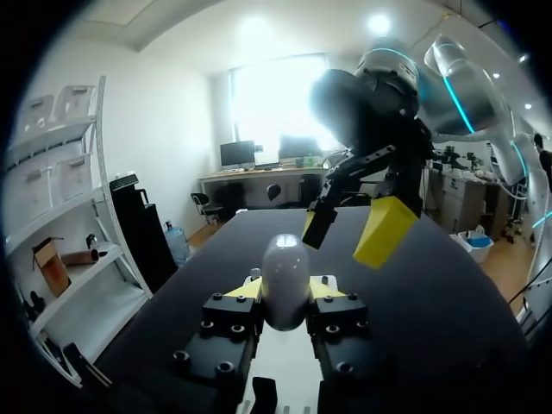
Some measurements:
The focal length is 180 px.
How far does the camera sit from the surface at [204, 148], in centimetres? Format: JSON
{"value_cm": 237.5}
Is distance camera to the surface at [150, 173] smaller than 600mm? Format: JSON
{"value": false}
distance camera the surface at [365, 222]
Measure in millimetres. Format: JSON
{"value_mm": 485}
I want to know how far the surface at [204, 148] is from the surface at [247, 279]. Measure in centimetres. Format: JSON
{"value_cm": 256.2}
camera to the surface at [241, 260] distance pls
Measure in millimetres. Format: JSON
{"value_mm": 376}
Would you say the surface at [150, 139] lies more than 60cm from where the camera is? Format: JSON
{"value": true}
